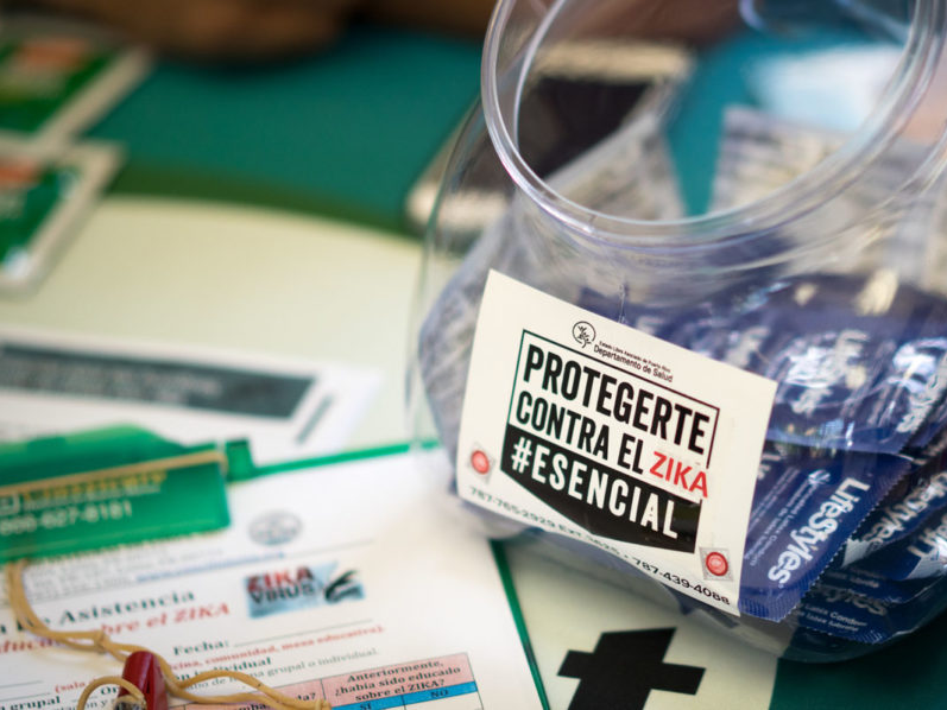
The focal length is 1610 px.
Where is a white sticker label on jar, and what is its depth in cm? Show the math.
Pixel: (613, 438)
Opposite edges: (473, 343), (744, 531)
Size in the image = √((744 − 473)² + (531 − 343)²) = 330 px
Real size ≈ 10.5 cm
Depth = focal length × real size / size in the image = 1610 × 10.5 / 330 = 51.2 cm
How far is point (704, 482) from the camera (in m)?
0.498
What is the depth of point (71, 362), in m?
0.705
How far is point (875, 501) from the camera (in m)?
0.494
